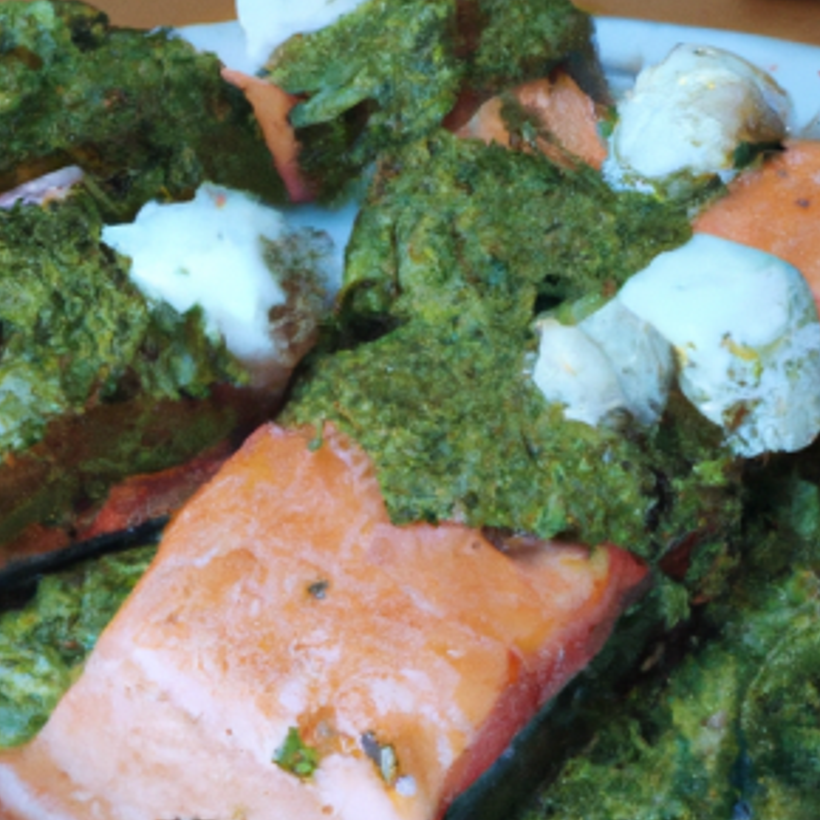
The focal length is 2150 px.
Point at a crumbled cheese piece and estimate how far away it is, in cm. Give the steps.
Position in the image: (739, 340)
Endpoints: (671, 250), (812, 439)
Size in pixels = sqrt((812 - 671)^2 + (439 - 250)^2) = 236 px
Physical size: about 2.8 cm
Distance = focal length * physical size / size in pixels = 2150 * 2.8 / 236 = 25.5 cm
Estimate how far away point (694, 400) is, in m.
0.26
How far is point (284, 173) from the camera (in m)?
0.32
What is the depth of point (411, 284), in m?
0.28
